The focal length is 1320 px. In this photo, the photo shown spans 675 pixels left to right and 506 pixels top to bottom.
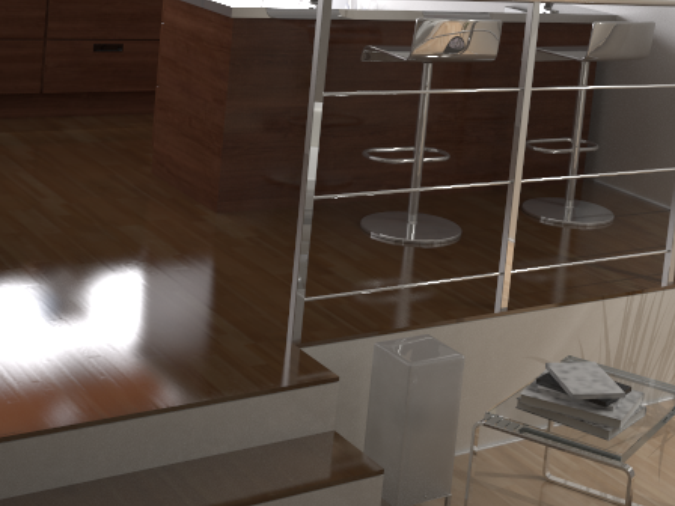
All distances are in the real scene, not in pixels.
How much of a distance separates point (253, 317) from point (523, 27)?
2.18 metres

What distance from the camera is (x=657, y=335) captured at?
185 inches

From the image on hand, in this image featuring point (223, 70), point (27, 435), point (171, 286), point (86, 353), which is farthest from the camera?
point (223, 70)

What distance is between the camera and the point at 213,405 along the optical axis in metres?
3.52

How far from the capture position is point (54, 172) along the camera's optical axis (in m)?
5.52

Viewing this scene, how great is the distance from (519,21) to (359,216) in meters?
1.14

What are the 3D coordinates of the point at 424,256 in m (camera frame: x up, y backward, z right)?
(-0.01, -4.79, 0.31)

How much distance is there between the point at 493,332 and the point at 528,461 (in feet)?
1.38

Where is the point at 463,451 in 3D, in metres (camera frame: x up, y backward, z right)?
(-0.62, -4.36, 0.41)

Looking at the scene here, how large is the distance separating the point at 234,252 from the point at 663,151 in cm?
209

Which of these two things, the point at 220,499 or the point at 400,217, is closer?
the point at 220,499

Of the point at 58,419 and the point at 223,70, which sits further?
the point at 223,70

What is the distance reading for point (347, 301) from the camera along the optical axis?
14.0 feet

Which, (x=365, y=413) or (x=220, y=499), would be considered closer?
(x=220, y=499)

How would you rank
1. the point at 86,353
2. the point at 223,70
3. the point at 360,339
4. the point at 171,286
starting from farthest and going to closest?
the point at 223,70 > the point at 171,286 > the point at 360,339 > the point at 86,353

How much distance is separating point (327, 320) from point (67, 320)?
0.75m

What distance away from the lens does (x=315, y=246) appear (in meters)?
4.82

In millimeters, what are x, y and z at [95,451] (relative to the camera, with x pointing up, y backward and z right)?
(-455, -3382, -566)

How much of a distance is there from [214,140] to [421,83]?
814 mm

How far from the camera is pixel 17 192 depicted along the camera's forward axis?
520cm

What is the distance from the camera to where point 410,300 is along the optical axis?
4.33m

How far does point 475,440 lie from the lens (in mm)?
3711

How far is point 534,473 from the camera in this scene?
4257 mm
